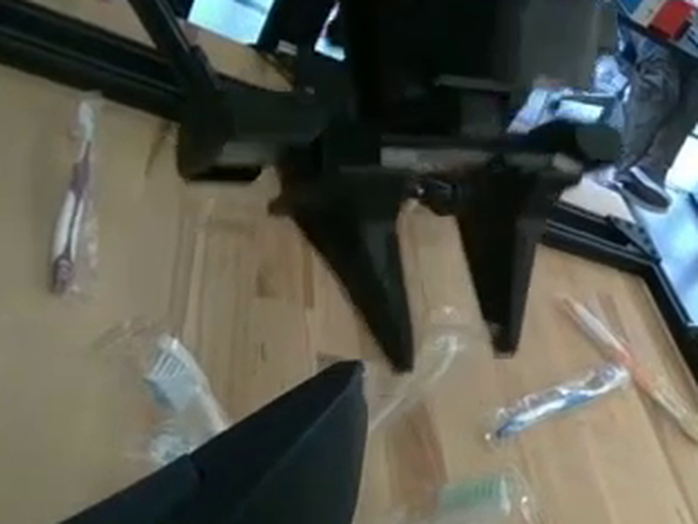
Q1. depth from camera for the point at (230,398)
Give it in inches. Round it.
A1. About 18 in.

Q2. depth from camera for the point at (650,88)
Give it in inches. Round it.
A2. About 117 in.

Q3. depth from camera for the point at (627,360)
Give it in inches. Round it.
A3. About 26 in.

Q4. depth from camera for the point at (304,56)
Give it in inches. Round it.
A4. About 31 in.

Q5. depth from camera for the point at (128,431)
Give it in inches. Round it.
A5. About 16 in.

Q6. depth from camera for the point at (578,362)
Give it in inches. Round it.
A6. About 25 in.

